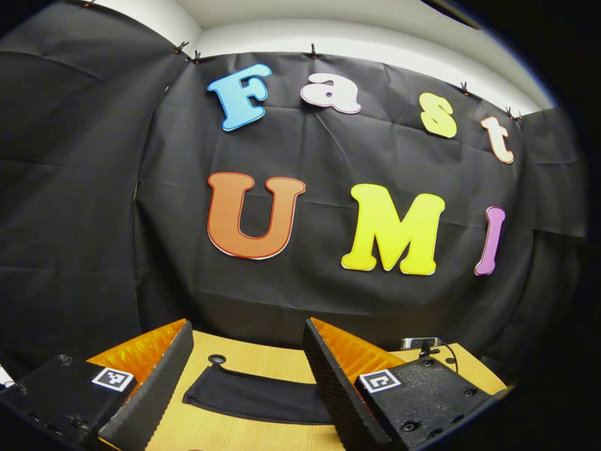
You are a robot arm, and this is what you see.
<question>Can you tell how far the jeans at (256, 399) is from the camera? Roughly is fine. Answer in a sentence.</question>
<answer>The jeans at (256, 399) has a depth from the camera of 36 centimeters.</answer>
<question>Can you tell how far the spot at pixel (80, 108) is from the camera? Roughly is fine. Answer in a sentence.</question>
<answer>The spot at pixel (80, 108) has a depth from the camera of 34 centimeters.</answer>
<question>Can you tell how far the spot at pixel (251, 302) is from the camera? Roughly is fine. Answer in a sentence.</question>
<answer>The spot at pixel (251, 302) has a depth from the camera of 65 centimeters.</answer>
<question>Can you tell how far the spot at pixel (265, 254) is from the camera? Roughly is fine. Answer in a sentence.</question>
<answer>The spot at pixel (265, 254) has a depth from the camera of 66 centimeters.</answer>
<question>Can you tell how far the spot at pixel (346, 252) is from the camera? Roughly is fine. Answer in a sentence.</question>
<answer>The spot at pixel (346, 252) has a depth from the camera of 66 centimeters.</answer>
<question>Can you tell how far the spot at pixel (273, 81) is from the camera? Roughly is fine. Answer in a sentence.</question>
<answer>The spot at pixel (273, 81) has a depth from the camera of 71 centimeters.</answer>
